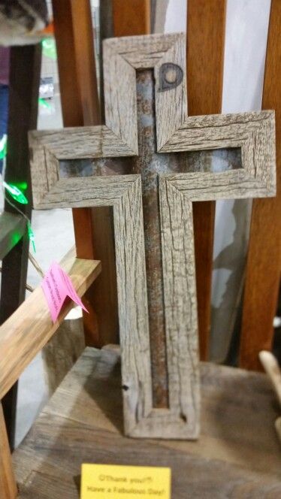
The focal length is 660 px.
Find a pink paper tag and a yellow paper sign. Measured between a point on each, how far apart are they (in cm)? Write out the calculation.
Pink paper tag: pixel (58, 290), depth ≈ 70.2 cm
Yellow paper sign: pixel (125, 482), depth ≈ 68.2 cm
Offset in the image plane ≈ 20.8 cm
Depth offset = 70.2 − 68.2 = 2.0 cm
Distance = √(offset in the image plane² + depth offset²) = √(20.8² + 2.0²) = 20.9 cm
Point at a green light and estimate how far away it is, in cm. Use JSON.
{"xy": [31, 236], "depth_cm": 79.5}
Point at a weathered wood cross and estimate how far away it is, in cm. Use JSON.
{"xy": [153, 211], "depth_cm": 67.8}
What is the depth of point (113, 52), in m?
0.635
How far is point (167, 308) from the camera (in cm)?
69.9
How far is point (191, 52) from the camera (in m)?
0.679
